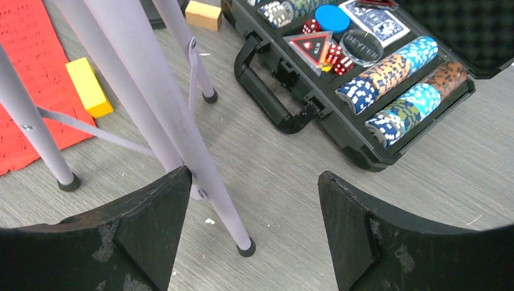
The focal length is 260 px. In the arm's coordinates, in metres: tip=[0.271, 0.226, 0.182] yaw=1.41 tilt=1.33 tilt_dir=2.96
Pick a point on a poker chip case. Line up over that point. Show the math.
Poker chip case: pixel (470, 26)
Going straight down, the gripper lands at: (241, 224)
Gap right in the picture ≈ 0.301 m
Gap up in the picture ≈ 0.255 m
Picture right, in the arm's axes = (cos(yaw), sin(yaw)) = (cos(1.41), sin(1.41)) = (0.160, 0.987)
Picture up, in the arm's axes = (-sin(yaw), cos(yaw)) = (-0.987, 0.160)
Move = gap right × picture right + gap up × picture up = 0.301 × (0.160, 0.987) + 0.255 × (-0.987, 0.160) = (-0.204, 0.338) m
New position = tip + move = (0.271, 0.226) + (-0.204, 0.338) = (0.067, 0.564) m
Length of the move = √((-0.204)² + 0.338²) = 0.395 m
Lined up already (within 0.02 m)? 0.395 ≥ 0.02, so no
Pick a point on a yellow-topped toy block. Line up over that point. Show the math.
Yellow-topped toy block: pixel (93, 98)
Going straight down, the gripper lands at: (241, 224)
Gap right in the picture ≈ -0.185 m
Gap up in the picture ≈ 0.137 m
Picture right, in the arm's axes = (cos(yaw), sin(yaw)) = (cos(1.41), sin(1.41)) = (0.160, 0.987)
Picture up, in the arm's axes = (-sin(yaw), cos(yaw)) = (-0.987, 0.160)
Move = gap right × picture right + gap up × picture up = -0.185 × (0.160, 0.987) + 0.137 × (-0.987, 0.160) = (-0.165, -0.161) m
New position = tip + move = (0.271, 0.226) + (-0.165, -0.161) = (0.106, 0.065) m
Length of the move = √((-0.165)² + (-0.161)²) = 0.231 m
Lined up already (within 0.02 m)? 0.231 ≥ 0.02, so no
